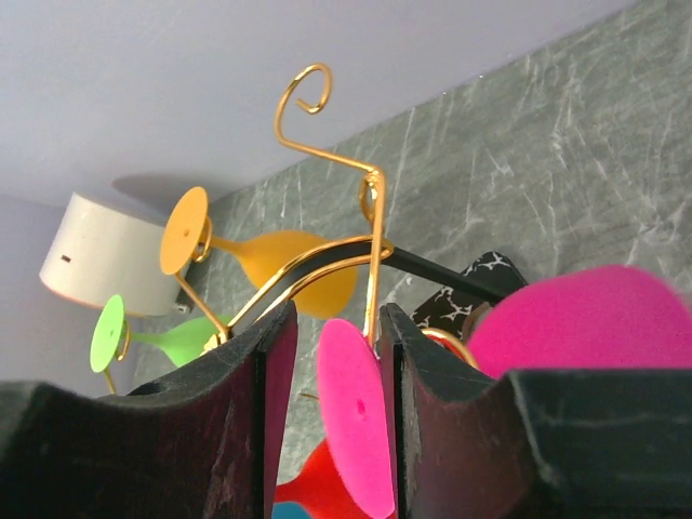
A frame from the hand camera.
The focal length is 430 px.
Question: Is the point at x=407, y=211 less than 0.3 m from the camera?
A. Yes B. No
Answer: B

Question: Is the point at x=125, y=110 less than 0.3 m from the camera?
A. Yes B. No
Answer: B

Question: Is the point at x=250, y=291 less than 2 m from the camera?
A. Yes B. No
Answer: A

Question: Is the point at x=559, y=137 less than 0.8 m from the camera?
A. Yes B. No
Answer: A

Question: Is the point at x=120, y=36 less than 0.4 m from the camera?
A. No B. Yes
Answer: A

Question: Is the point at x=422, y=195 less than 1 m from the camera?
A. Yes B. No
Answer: A

